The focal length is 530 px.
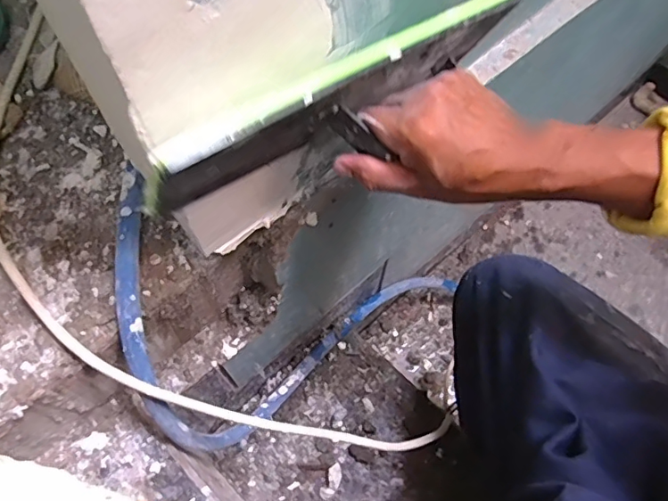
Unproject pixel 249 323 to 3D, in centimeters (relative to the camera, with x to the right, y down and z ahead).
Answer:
(-9.5, 8.1, 59.6)

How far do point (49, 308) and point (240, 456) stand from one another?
1.251 ft

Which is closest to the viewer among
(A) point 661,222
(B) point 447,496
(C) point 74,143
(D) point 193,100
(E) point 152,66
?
(E) point 152,66

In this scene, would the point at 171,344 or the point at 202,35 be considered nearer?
the point at 202,35

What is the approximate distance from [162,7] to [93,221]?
0.938ft

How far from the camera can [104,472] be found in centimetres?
53.9

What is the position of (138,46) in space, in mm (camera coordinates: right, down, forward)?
(-98, -103, 265)

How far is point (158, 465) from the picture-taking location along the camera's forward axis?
1.775ft

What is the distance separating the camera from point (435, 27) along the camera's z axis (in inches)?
14.01

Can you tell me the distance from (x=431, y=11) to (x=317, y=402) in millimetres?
548

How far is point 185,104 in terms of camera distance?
1.024 feet

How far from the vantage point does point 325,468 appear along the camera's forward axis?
728 millimetres

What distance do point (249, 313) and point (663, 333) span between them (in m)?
0.901

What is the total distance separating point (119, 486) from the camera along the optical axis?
1.750 ft

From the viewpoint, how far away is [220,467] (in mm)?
724

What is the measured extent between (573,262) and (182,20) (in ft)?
3.492

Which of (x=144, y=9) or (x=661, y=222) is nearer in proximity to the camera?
(x=144, y=9)

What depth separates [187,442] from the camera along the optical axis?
0.532 metres

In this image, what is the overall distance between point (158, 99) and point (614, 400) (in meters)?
0.410

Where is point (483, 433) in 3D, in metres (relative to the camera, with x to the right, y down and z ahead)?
(0.144, 0.177, 0.515)

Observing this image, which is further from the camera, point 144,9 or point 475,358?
point 475,358

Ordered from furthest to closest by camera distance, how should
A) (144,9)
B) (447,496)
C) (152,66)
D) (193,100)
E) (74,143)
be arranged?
(447,496) → (74,143) → (193,100) → (152,66) → (144,9)

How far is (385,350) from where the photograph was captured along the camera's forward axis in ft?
3.324
